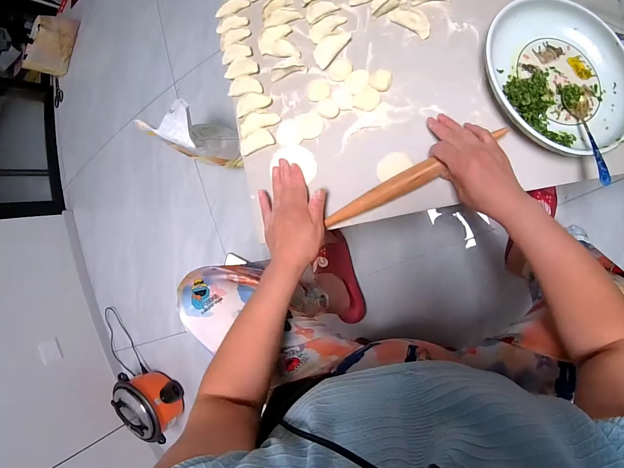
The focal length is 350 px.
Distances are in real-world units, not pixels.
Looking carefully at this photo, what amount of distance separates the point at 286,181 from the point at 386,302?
1.552 ft

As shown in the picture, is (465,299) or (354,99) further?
(465,299)

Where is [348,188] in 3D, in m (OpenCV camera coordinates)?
(0.055, -0.068, 0.512)

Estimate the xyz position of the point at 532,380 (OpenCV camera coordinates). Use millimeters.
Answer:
(291, 192, 358)

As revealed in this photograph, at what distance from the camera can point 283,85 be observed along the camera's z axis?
20.83 inches

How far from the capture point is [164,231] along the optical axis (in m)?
1.08

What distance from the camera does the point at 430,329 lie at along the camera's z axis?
0.81 m

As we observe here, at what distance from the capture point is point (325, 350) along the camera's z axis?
1.724 ft

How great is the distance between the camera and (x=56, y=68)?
1.14 m

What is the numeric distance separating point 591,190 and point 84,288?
6.015 feet

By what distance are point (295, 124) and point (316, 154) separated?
62 millimetres

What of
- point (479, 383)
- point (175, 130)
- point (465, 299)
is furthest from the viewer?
point (465, 299)

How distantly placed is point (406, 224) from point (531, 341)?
0.49m

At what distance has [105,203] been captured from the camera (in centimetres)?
120.8

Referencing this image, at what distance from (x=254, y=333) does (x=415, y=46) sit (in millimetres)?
469

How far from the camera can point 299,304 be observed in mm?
617

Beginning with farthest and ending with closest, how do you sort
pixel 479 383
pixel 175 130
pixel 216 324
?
pixel 175 130 → pixel 216 324 → pixel 479 383

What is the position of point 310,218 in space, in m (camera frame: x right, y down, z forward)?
(-0.002, -0.021, 0.474)

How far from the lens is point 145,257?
1143 mm

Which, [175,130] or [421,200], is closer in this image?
[421,200]

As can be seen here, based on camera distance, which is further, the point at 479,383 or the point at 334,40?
the point at 334,40

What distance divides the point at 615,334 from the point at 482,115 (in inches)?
13.33

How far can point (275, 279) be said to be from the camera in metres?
0.45
